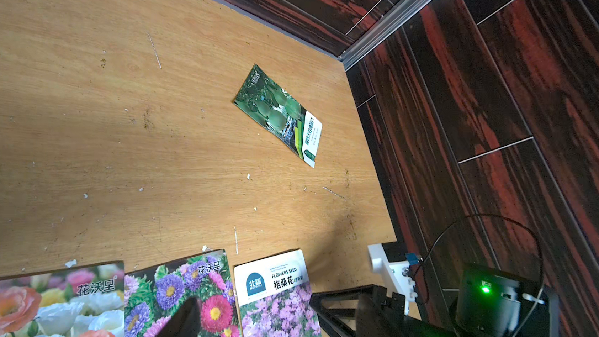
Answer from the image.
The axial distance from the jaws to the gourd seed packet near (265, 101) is 36 centimeters.
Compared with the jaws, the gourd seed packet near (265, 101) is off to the left.
